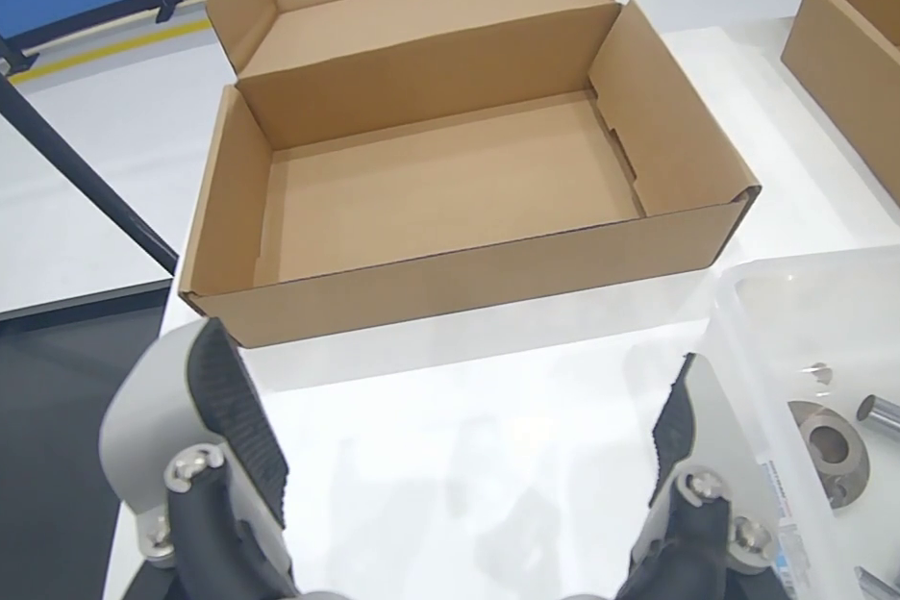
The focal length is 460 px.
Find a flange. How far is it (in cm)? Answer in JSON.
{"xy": [833, 446], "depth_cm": 22.1}
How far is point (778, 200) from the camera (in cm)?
31.6
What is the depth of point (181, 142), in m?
1.124
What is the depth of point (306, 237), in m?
0.358
